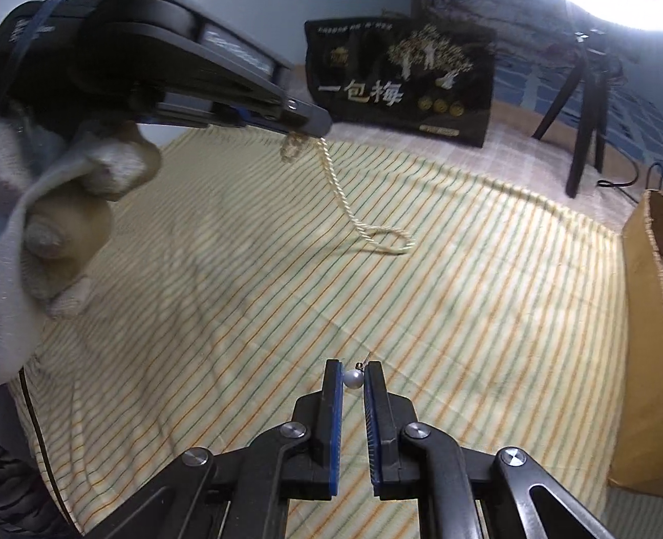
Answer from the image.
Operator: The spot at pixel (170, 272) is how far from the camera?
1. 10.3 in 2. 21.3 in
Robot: 1.
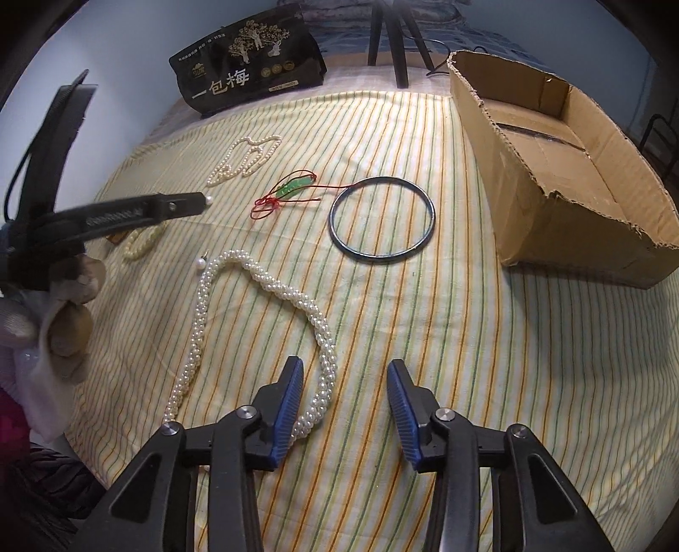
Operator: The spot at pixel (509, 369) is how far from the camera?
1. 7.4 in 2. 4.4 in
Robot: 2.
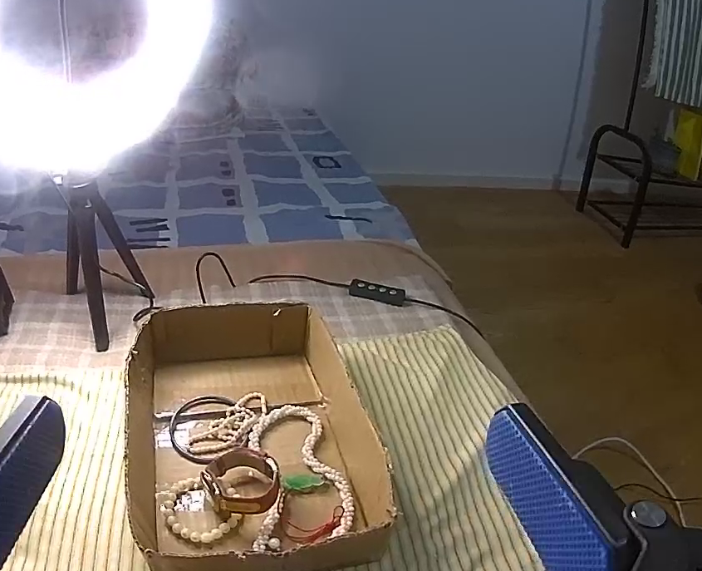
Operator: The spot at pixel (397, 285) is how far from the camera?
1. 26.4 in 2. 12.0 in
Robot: 1.
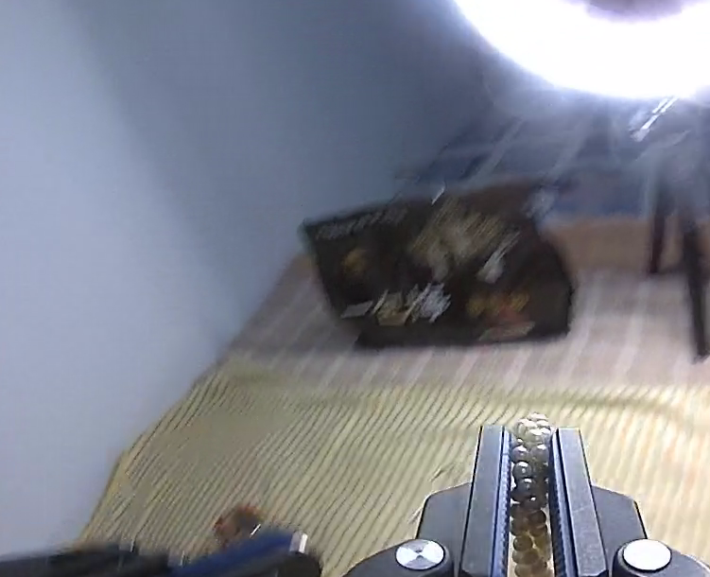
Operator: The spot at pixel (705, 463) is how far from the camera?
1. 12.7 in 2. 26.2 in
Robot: 1.
